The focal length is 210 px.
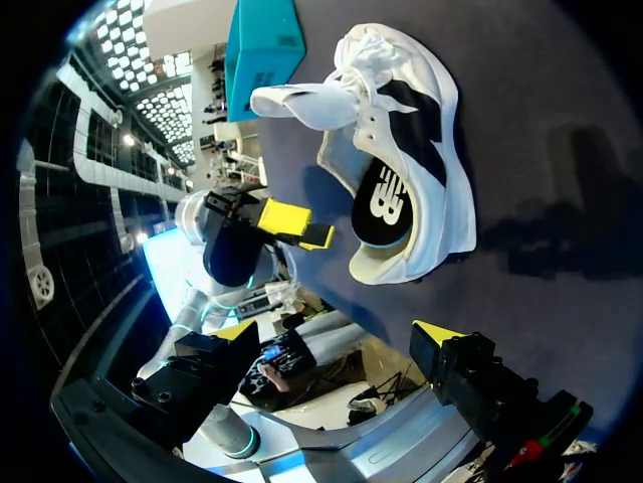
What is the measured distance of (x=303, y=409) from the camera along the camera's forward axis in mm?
2333

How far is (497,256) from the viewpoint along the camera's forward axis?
0.532 feet

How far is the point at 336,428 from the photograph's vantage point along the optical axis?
72.80 inches

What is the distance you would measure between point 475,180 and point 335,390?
10.858ft

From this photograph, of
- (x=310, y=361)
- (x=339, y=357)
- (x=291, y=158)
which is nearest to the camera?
(x=291, y=158)

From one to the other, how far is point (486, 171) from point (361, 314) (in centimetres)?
38.9

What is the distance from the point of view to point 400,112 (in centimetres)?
13.2

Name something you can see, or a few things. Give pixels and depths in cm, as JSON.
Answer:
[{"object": "dark insole", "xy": [387, 206], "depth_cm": 17.1}, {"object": "shoe", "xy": [422, 151], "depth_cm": 13.3}]

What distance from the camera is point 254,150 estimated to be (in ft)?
10.049

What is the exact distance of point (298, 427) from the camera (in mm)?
431

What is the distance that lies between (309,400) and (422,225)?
3298 mm

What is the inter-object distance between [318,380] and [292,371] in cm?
154.9

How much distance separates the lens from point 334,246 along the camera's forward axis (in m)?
0.473

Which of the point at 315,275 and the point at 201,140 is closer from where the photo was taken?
the point at 315,275

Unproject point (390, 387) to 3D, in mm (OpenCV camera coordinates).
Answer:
(585, 1507, 1854)

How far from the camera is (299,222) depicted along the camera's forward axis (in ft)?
0.560

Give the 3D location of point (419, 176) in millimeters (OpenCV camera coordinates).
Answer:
(58, -49, 133)

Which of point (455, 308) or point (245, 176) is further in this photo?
point (245, 176)
